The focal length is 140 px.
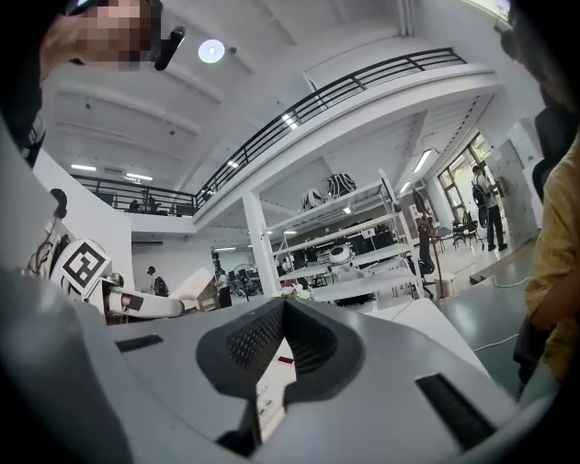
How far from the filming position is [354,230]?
1597mm

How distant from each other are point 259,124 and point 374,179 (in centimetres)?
469.9

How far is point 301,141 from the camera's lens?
184.1 centimetres

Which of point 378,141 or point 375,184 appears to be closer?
point 375,184

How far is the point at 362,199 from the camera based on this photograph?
203.0 cm

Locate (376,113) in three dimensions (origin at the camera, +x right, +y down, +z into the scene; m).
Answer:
(1.123, -1.520, 1.280)

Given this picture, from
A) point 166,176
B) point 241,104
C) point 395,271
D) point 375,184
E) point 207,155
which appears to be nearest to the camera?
point 375,184

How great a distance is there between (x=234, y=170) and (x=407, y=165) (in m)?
4.703

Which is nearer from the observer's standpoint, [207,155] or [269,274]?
[269,274]

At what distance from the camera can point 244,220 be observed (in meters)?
4.382

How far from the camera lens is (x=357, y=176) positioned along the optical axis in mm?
3283

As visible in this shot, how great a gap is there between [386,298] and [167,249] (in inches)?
236.77

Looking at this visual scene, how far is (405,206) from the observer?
15.899ft

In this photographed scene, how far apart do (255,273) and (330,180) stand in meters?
5.713

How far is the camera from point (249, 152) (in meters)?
2.822

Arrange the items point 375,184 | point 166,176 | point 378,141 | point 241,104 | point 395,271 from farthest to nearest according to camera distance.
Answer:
point 166,176 > point 241,104 > point 378,141 > point 395,271 > point 375,184

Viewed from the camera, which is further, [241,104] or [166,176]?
[166,176]

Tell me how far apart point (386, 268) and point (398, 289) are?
0.782 metres

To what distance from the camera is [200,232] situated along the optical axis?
3699 millimetres

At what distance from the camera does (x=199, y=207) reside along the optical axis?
4035 millimetres

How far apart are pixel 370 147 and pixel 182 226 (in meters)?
4.978

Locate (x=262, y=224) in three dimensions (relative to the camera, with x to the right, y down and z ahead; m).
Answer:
(-0.481, -0.128, 2.379)

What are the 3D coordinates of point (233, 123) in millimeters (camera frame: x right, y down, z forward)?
(-1727, -3311, 3381)
